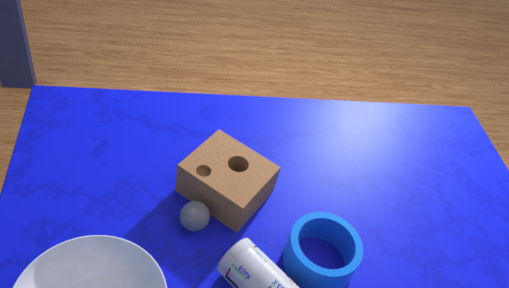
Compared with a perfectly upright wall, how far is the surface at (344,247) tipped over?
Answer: About 0 degrees
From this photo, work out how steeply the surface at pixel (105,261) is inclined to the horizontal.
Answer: About 42 degrees
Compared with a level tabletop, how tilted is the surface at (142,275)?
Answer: About 47 degrees
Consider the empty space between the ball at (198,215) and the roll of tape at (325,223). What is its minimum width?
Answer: About 10.8 cm
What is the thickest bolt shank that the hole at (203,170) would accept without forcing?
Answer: About 2.1 cm
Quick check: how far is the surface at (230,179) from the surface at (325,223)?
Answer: About 14.3 cm
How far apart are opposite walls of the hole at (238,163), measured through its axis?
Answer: About 3.0 cm
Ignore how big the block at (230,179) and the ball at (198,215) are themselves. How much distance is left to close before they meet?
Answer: About 0.8 cm
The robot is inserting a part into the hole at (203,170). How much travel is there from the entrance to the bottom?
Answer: About 0.9 cm
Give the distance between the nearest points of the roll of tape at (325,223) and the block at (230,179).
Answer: About 6.3 cm
